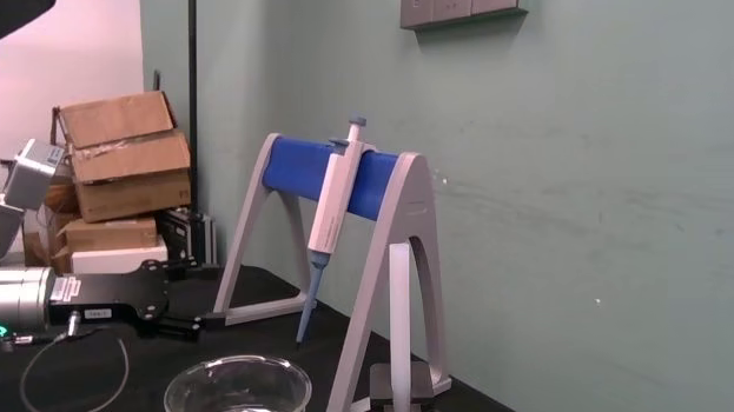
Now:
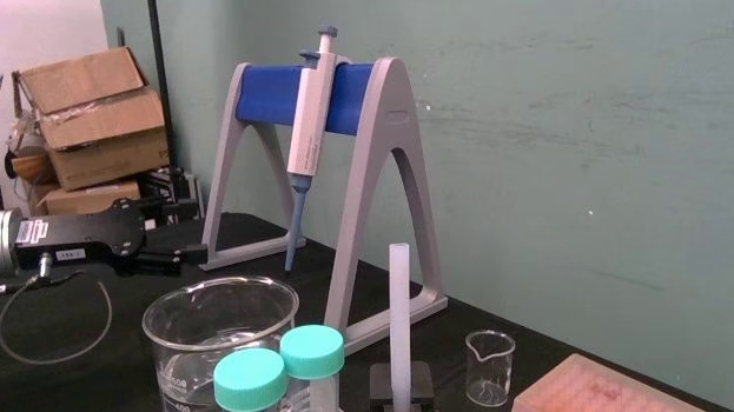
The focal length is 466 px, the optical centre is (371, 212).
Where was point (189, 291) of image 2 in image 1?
[207, 366]
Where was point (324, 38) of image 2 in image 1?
[354, 127]
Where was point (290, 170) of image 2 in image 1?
[310, 246]
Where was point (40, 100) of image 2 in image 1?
[75, 135]
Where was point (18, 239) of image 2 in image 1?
[52, 296]
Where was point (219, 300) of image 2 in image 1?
[235, 376]
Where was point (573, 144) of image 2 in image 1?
[583, 232]
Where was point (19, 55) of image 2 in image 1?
[61, 92]
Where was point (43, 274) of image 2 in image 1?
[71, 333]
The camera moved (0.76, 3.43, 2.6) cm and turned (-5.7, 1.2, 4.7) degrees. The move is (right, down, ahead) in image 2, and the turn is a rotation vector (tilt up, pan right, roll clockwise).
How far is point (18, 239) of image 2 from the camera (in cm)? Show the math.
In image 1: (52, 296)
Lens distortion: small
With the camera's turn undone = (52, 296) rotated by (5.7, -1.2, -4.7) degrees = (49, 276)
Shift in y = 276 - 239 = 37 px
Pixels from centre = 276 - 212 = 64 px
Depth = (focal length * move down - pixels from centre * move ahead) / shift = (466 * 3.43 - 64 * 2.6) / 37 = (1598.38 - 166.4) / 37 = 1431.98 / 37 = 38.7 cm
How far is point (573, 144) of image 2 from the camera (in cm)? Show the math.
In image 1: (583, 232)
Lens distortion: small
With the camera's turn undone = (583, 232) rotated by (5.7, -1.2, -4.7) degrees = (571, 169)
Shift in y = 169 - 144 = 25 px
Pixels from centre = 169 - 212 = -43 px
Depth = (focal length * move down - pixels from centre * move ahead) / shift = (466 * 3.43 - (-43) * 2.6) / 25 = (1598.38 - (-111.8)) / 25 = 1710.18 / 25 = 68.4 cm
